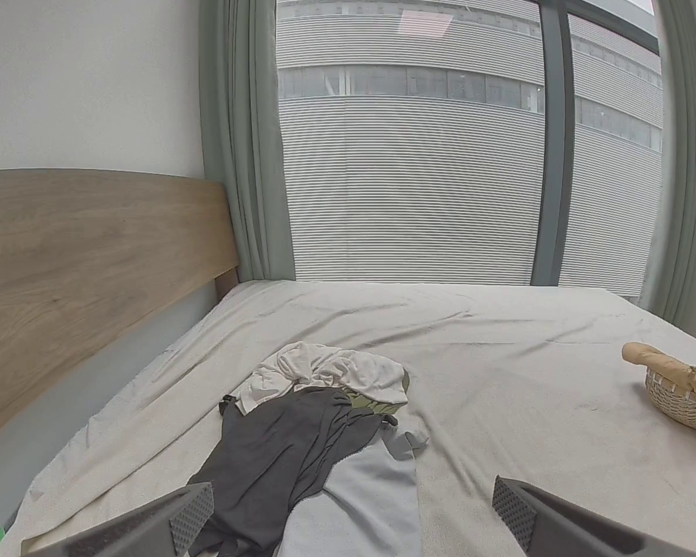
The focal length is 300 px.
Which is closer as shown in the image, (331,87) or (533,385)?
(533,385)

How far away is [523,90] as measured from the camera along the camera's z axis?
1.371 meters

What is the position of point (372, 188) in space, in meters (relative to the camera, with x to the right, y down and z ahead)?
(0.119, -0.442, 1.491)

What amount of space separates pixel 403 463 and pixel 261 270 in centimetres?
120.1

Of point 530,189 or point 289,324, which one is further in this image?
point 530,189

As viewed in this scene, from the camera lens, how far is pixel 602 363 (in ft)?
2.110

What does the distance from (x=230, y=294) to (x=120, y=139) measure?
2.302ft

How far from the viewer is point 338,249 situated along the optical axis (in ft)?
5.042

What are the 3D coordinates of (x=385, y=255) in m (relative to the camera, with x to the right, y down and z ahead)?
(0.187, -0.121, 1.543)

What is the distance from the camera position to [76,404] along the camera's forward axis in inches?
17.44

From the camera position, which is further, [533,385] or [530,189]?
[530,189]

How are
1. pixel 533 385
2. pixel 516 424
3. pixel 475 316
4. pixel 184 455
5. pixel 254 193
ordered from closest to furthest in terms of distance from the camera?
1. pixel 184 455
2. pixel 516 424
3. pixel 533 385
4. pixel 475 316
5. pixel 254 193

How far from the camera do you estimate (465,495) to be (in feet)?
1.090

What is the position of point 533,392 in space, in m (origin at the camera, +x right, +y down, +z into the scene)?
(0.394, 0.227, 0.547)

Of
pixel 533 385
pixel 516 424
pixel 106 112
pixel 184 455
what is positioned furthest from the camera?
pixel 106 112

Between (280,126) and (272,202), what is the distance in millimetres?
346

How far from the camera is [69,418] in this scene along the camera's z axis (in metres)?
0.417

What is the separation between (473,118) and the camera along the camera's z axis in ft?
4.649

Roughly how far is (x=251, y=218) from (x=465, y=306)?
979mm

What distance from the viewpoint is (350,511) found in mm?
294

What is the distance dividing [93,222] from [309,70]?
126.5 centimetres

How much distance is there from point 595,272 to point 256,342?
178.9cm

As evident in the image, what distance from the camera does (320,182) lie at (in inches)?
58.43
